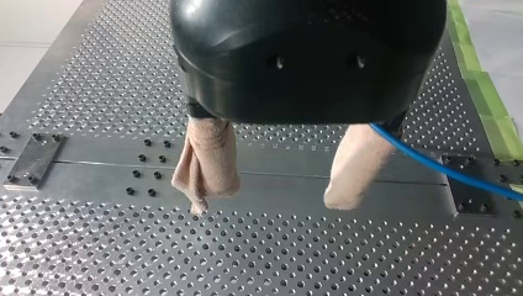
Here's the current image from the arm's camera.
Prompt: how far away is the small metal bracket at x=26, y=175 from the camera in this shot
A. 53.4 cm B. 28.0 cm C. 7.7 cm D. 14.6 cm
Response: A

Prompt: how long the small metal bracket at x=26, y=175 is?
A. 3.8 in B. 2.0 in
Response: A

